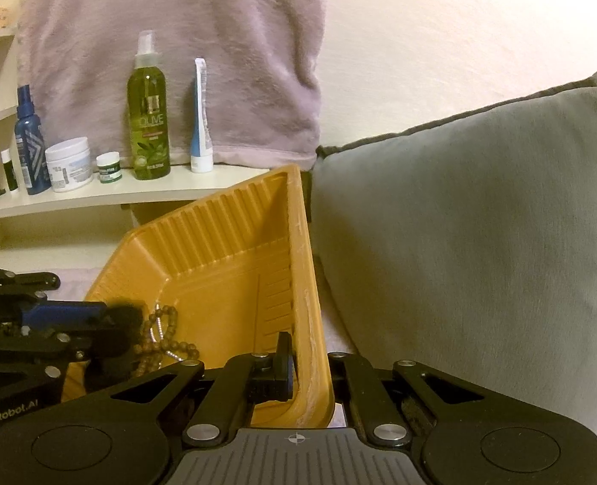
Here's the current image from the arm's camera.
nearer the camera? the spot at <414, 375> or the spot at <263, 94> Answer: The spot at <414, 375>
Along the viewing direction, how far away is the spot at <372, 33>? Spell it out. Answer: Fourteen inches
Tell me the distance from the camera to the spot at <448, 339>. Spell it out. Answer: Seven inches
